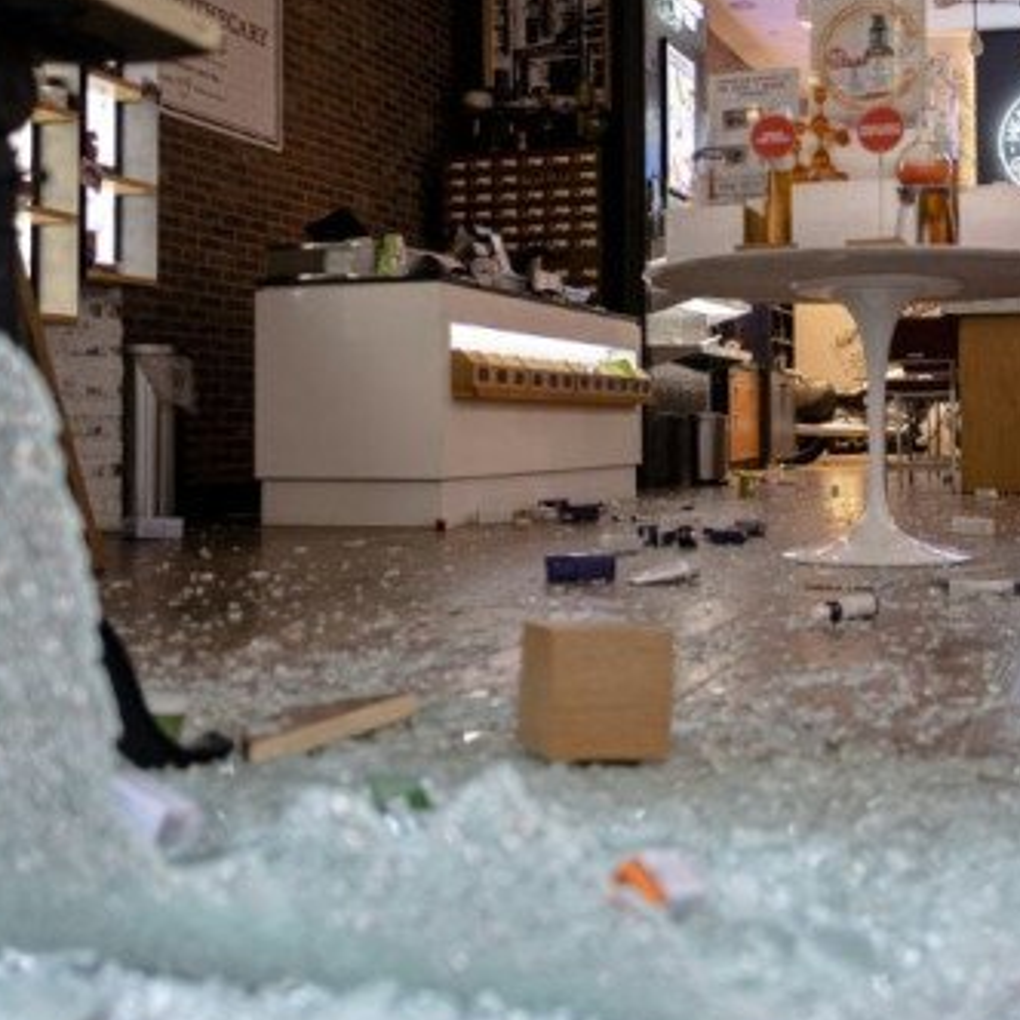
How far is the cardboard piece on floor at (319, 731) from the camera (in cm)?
168.9
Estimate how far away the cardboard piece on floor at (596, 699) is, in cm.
162.6
